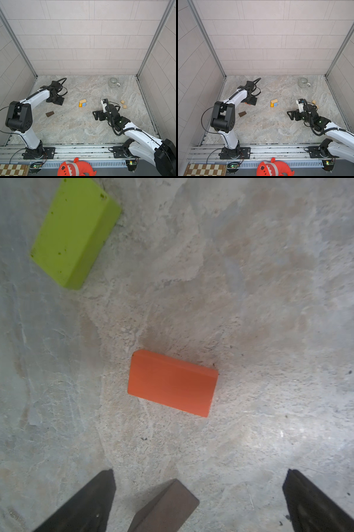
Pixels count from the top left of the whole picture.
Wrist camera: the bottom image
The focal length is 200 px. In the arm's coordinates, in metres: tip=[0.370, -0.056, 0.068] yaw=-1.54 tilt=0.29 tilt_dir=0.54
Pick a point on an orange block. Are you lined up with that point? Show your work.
Orange block: at (172, 382)
Going straight down, the gripper lands at: (209, 418)
Gap right in the picture ≈ -0.024 m
Gap up in the picture ≈ 0.031 m
Picture right, in the arm's axes = (cos(yaw), sin(yaw)) = (cos(-1.54), sin(-1.54)) = (0.031, -1.000)
Picture up, in the arm's axes = (-sin(yaw), cos(yaw)) = (1.000, 0.031)
Move = gap right × picture right + gap up × picture up = -0.024 × (0.031, -1.000) + 0.031 × (1.000, 0.031) = (0.030, 0.025) m
Target = tip + move = (0.370, -0.056) + (0.030, 0.025) = (0.400, -0.031) m
Length of the move = √(0.030² + 0.025²) = 0.039 m
Lined up (within 0.02 m)? 0.039 ≥ 0.02, so no
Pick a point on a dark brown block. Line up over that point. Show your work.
Dark brown block: at (165, 507)
Going straight down, the gripper lands at: (209, 418)
Gap right in the picture ≈ -0.035 m
Gap up in the picture ≈ -0.075 m
Picture right, in the arm's axes = (cos(yaw), sin(yaw)) = (cos(-1.54), sin(-1.54)) = (0.031, -1.000)
Picture up, in the arm's axes = (-sin(yaw), cos(yaw)) = (1.000, 0.031)
Move = gap right × picture right + gap up × picture up = -0.035 × (0.031, -1.000) + (-0.075) × (1.000, 0.031) = (-0.076, 0.033) m
Target = tip + move = (0.370, -0.056) + (-0.076, 0.033) = (0.294, -0.023) m
Length of the move = √((-0.076)² + 0.033²) = 0.083 m
Already lined up (within 0.02 m)? 0.083 ≥ 0.02, so no
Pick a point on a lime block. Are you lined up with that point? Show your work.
Lime block: at (74, 231)
Going straight down, the gripper lands at: (209, 418)
Gap right in the picture ≈ -0.082 m
Gap up in the picture ≈ 0.120 m
Picture right, in the arm's axes = (cos(yaw), sin(yaw)) = (cos(-1.54), sin(-1.54)) = (0.031, -1.000)
Picture up, in the arm's axes = (-sin(yaw), cos(yaw)) = (1.000, 0.031)
Move = gap right × picture right + gap up × picture up = -0.082 × (0.031, -1.000) + 0.120 × (1.000, 0.031) = (0.117, 0.086) m
Target = tip + move = (0.370, -0.056) + (0.117, 0.086) = (0.487, 0.030) m
Length of the move = √(0.117² + 0.086²) = 0.145 m
Lined up (within 0.02 m)? 0.145 ≥ 0.02, so no
